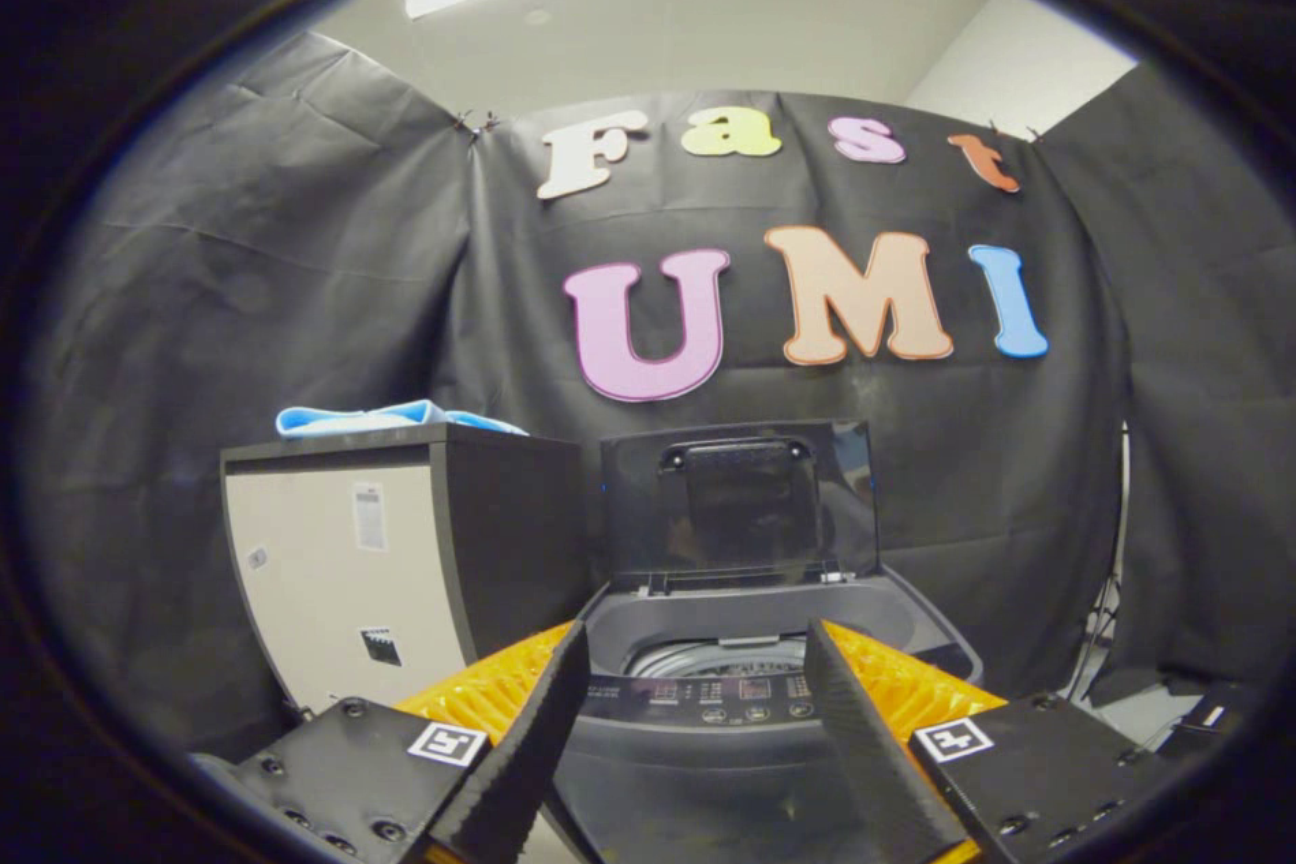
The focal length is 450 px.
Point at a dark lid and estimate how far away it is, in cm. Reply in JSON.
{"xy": [735, 498], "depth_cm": 57.0}
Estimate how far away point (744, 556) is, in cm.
56.8
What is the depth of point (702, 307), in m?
0.772
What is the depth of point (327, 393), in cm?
53.3
